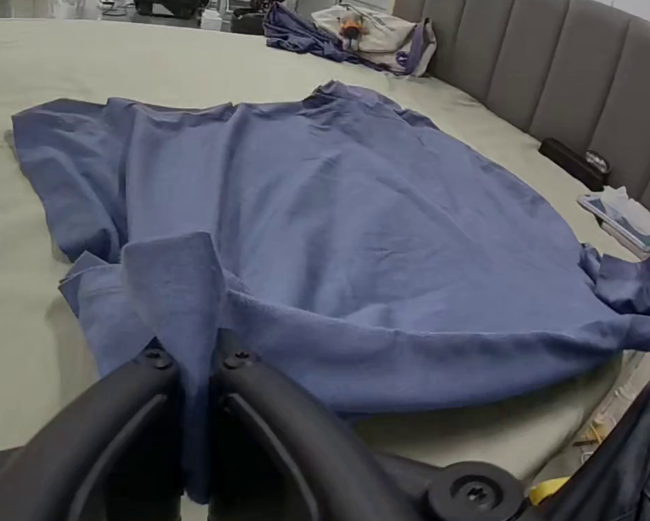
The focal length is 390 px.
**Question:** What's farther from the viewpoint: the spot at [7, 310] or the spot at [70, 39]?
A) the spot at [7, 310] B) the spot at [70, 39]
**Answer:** B)

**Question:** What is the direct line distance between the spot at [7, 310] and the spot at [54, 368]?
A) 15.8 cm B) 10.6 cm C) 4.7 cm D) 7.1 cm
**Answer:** C)

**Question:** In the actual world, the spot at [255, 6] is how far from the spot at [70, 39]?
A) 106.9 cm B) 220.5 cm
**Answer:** B)

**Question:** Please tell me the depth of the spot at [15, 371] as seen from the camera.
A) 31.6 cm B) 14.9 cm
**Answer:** B)

